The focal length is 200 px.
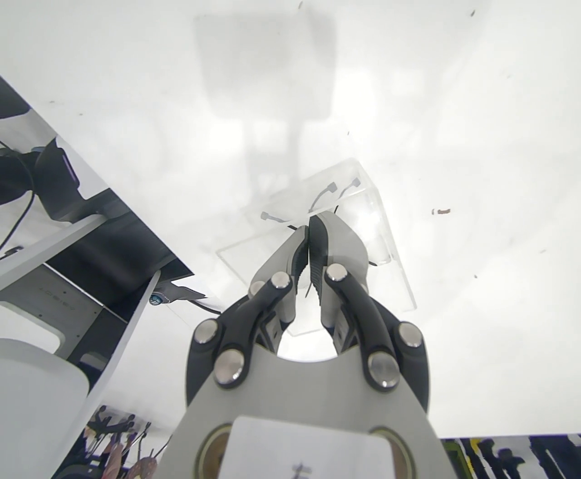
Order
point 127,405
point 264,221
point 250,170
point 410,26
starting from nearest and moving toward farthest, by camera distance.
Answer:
point 410,26
point 250,170
point 264,221
point 127,405

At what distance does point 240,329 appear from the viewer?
0.218ft

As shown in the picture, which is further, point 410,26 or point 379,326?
point 410,26

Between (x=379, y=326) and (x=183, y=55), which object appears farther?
(x=183, y=55)

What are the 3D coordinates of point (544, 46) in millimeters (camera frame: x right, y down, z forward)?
(112, -84, 94)

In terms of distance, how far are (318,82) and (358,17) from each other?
30 millimetres

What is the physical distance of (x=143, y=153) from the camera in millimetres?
131

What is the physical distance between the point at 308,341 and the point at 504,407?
0.336 metres

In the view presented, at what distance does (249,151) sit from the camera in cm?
12.7

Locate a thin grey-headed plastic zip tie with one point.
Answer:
[277,219]

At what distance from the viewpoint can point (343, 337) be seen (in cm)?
7.9

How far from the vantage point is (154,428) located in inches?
96.09

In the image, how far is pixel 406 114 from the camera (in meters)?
0.112

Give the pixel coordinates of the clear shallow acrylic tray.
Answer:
(392, 283)

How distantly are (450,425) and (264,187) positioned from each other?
0.512 metres

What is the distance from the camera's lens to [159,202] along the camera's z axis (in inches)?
5.89

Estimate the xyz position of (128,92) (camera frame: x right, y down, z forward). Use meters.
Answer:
(-0.100, -0.074, 0.113)

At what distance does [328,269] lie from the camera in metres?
0.090

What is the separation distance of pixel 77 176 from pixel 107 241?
0.176m
